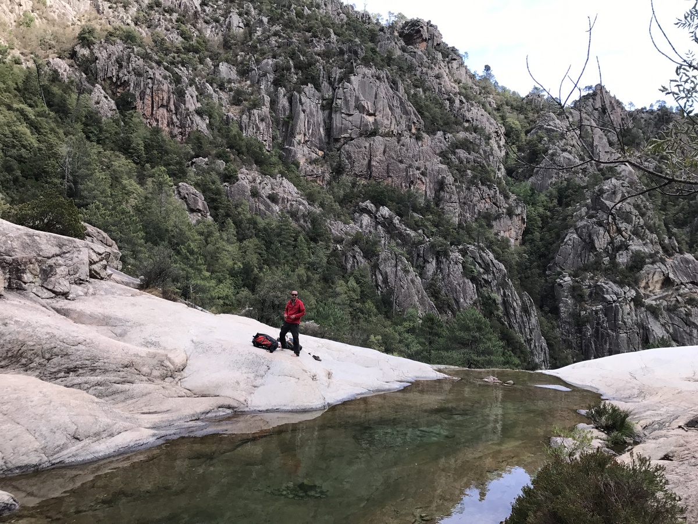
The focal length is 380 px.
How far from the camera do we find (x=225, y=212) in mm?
55406

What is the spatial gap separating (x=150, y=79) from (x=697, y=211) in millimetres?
69846

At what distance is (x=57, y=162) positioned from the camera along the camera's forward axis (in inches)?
1590

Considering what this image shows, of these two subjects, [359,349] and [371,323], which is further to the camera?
[371,323]

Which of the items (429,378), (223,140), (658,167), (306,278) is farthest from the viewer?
(223,140)

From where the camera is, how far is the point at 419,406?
12062 mm

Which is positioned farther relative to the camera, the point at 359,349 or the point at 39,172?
the point at 39,172

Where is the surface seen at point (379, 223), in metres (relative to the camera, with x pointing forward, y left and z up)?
(70.12, -5.64, 7.03)

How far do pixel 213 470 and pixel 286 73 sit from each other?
278ft

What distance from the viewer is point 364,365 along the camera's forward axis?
16.6m

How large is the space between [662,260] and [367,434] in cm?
8988

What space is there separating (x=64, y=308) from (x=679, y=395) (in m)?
19.9

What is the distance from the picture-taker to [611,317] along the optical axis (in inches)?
2724

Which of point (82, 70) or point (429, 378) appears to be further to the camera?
point (82, 70)

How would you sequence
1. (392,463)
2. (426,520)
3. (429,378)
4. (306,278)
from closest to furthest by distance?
1. (426,520)
2. (392,463)
3. (429,378)
4. (306,278)

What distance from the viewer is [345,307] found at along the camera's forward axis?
4809 cm

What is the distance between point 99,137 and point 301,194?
30.3 meters

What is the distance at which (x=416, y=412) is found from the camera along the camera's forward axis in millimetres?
11180

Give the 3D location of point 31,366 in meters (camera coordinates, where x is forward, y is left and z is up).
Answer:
(8.14, 6.80, -2.24)

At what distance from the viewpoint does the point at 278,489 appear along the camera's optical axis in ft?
19.0

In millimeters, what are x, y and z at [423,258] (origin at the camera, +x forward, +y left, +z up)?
(68312, -13332, 680)

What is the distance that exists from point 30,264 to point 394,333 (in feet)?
106

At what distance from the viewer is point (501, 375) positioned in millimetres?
22344
